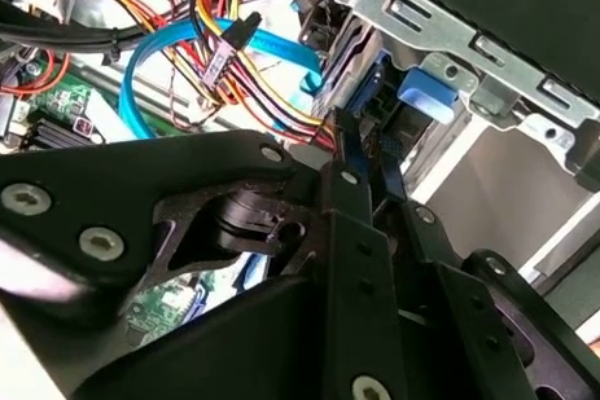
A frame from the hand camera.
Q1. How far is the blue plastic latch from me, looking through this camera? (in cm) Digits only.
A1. 14.5

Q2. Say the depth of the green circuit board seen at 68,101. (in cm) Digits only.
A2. 31.1

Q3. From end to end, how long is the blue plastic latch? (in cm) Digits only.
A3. 1.6

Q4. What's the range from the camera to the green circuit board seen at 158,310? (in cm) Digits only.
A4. 39.1

